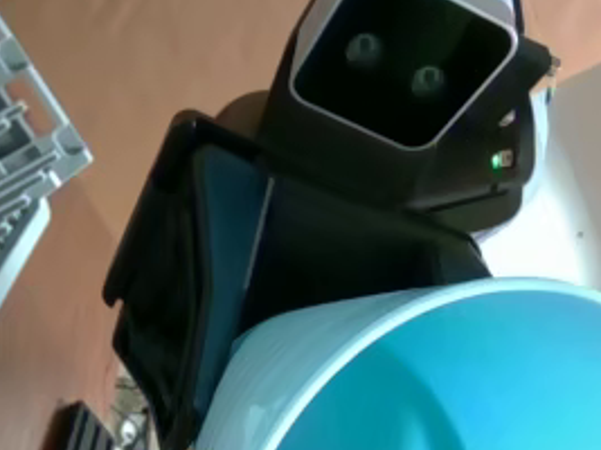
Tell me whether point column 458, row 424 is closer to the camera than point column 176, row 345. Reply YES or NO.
YES
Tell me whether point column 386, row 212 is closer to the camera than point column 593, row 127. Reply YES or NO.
YES
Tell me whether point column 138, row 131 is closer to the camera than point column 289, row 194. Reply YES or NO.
NO
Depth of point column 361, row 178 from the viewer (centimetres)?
Around 21.7cm
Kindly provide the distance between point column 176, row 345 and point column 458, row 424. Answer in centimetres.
Around 6.6cm
